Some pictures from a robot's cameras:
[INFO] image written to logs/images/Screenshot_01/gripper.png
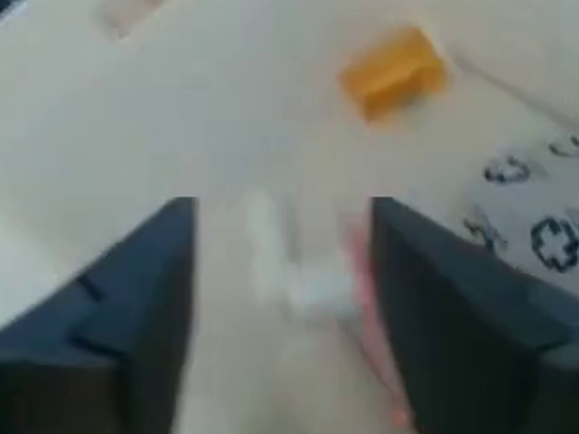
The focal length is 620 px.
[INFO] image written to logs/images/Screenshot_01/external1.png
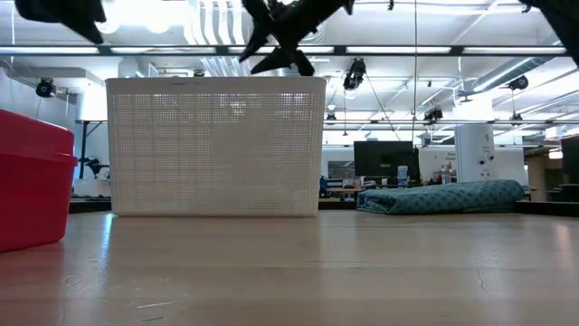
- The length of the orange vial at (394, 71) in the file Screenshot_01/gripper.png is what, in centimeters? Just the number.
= 6.6
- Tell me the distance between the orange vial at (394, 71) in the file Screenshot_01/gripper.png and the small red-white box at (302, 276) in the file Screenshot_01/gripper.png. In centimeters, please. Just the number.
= 14.7
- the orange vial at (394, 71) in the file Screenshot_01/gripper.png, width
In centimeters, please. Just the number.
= 4.7
